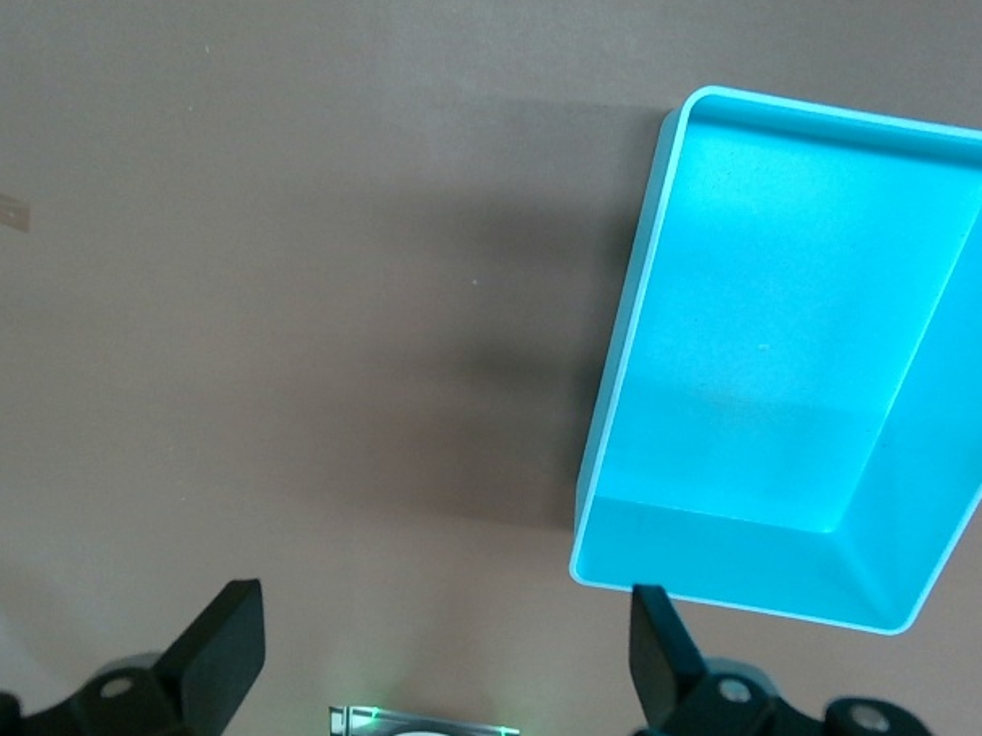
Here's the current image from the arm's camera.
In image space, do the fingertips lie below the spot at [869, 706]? no
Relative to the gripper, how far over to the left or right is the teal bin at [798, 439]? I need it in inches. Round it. 10in to the right
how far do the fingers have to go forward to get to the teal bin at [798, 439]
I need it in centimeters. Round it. around 32cm
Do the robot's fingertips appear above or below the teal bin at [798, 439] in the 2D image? below
